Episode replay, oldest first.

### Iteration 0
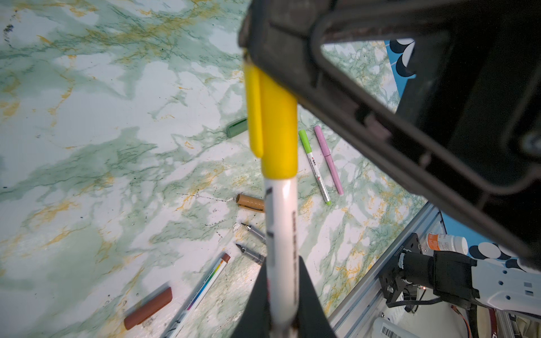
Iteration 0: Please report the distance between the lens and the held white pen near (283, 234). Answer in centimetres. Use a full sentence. The z-distance from the camera to the held white pen near (283, 234) is 5.5 cm.
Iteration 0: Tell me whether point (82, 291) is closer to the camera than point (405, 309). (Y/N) Y.

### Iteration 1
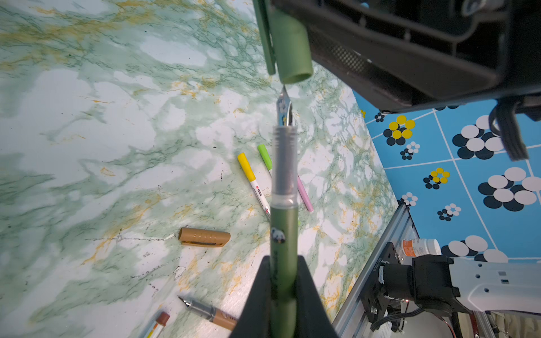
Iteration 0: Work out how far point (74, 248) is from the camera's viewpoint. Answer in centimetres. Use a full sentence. Point (74, 248) lies at roughly 17.5 cm from the camera.
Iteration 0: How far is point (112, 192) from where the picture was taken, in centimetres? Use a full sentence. The distance between the lens and point (112, 192) is 19.4 cm.
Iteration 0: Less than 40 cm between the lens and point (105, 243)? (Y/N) Y.
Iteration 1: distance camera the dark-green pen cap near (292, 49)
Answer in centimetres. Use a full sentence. From the lens, the dark-green pen cap near (292, 49) is about 6.7 cm away.
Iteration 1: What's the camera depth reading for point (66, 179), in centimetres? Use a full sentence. Point (66, 179) lies at roughly 16.8 cm from the camera.
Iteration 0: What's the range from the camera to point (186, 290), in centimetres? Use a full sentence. Along the camera's viewing axis, point (186, 290) is 21.7 cm out.
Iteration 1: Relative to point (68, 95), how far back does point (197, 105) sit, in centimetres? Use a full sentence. With point (68, 95) set to zero depth, point (197, 105) sits at 8.3 cm.
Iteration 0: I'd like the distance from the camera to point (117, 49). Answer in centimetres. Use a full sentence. The distance from the camera to point (117, 49) comes out to 21.6 cm.
